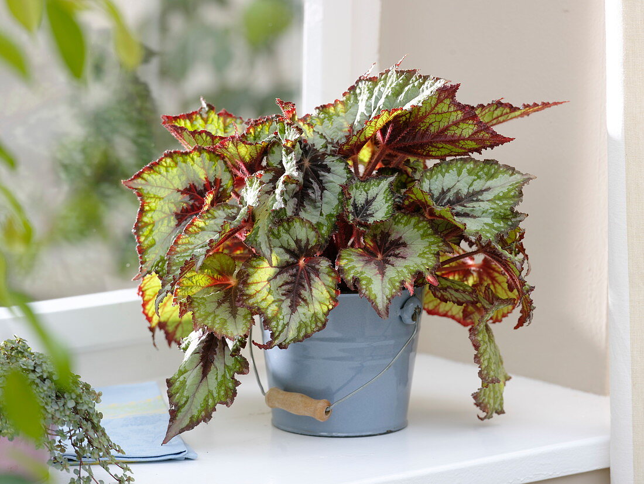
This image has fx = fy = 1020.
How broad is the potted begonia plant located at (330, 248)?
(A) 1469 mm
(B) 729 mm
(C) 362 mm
(C) 362 mm

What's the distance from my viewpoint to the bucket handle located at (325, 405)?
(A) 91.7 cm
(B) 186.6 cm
(A) 91.7 cm

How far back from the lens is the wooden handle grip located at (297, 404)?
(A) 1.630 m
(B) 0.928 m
(B) 0.928 m

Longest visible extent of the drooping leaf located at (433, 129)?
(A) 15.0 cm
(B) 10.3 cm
(A) 15.0 cm

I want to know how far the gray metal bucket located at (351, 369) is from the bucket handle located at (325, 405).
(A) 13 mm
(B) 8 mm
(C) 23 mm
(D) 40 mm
(D) 40 mm

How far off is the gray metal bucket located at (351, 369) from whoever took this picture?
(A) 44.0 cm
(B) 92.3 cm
(B) 92.3 cm

